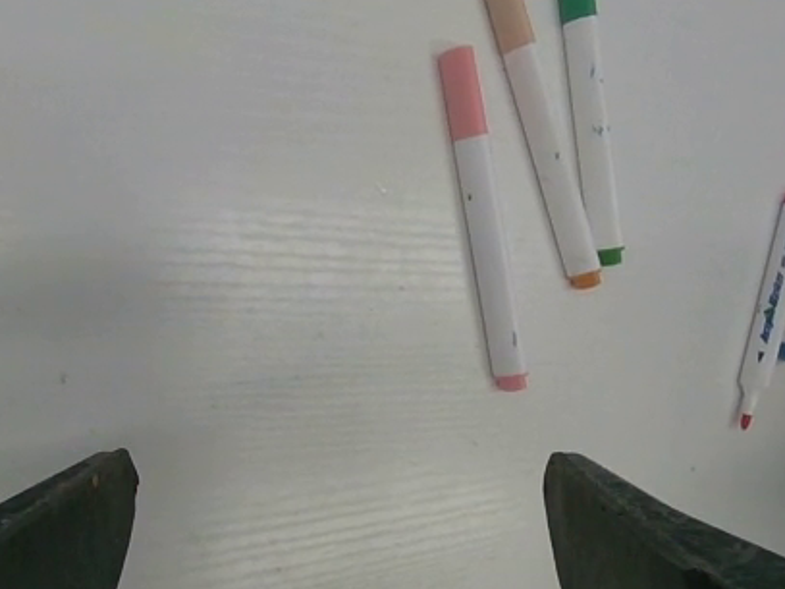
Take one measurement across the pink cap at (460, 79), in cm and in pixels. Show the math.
True size ≈ 2.9 cm
Edges: (455, 49), (469, 135)
Size in pixels = √((469 - 455)² + (135 - 49)²) = 87 px
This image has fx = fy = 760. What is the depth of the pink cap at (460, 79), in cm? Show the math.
Distance = focal length · true size / size in pixels = 760 · 2.9 / 87 = 25.3 cm
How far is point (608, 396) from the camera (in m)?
0.308
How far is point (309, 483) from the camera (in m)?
0.254
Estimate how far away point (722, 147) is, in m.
0.323
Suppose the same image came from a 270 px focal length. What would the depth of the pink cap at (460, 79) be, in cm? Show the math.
Distance = focal length · true size / size in pixels = 270 · 2.9 / 87 = 9.0 cm
